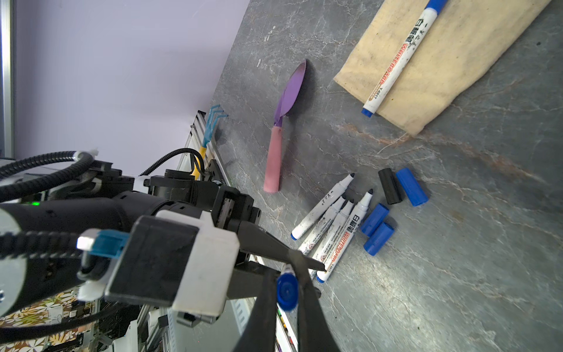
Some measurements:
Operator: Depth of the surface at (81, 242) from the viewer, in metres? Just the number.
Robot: 0.092
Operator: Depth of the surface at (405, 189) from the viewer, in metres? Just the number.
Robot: 0.191
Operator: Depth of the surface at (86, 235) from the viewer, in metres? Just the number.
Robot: 0.093
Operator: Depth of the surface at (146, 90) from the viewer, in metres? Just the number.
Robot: 0.552
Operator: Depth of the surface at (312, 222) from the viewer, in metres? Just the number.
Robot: 0.265
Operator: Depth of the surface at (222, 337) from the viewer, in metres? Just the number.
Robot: 0.395
